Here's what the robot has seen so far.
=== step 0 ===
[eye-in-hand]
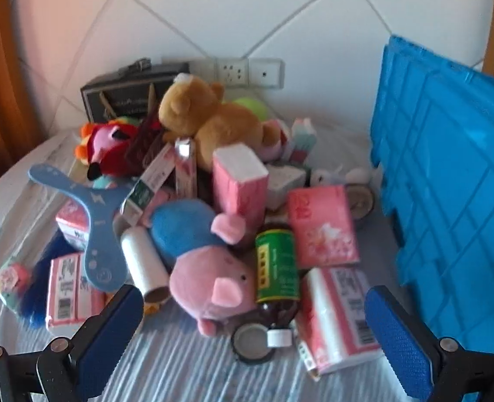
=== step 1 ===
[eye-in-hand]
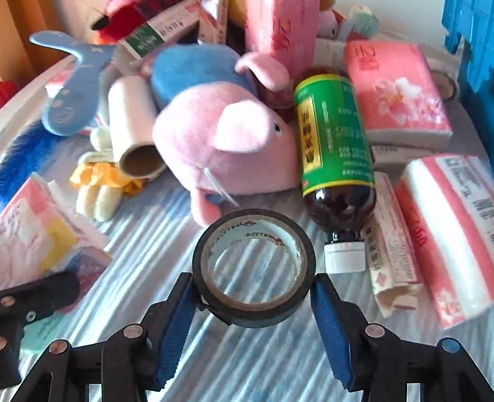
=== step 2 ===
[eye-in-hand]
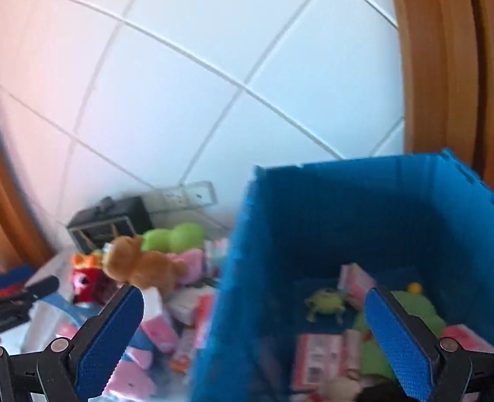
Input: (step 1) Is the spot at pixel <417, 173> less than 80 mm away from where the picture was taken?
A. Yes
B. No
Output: B.
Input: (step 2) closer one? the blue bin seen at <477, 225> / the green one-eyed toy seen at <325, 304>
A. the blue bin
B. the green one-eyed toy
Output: A.
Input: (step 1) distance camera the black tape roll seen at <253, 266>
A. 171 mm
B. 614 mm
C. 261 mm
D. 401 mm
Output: A.
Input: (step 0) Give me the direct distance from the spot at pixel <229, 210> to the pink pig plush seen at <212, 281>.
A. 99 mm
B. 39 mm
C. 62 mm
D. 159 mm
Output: A.
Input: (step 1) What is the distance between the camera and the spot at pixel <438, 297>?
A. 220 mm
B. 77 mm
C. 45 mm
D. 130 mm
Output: D.
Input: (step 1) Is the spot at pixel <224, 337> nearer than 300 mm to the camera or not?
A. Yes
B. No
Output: A.
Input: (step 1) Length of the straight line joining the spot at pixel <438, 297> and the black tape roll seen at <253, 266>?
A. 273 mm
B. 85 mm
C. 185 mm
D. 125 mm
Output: D.
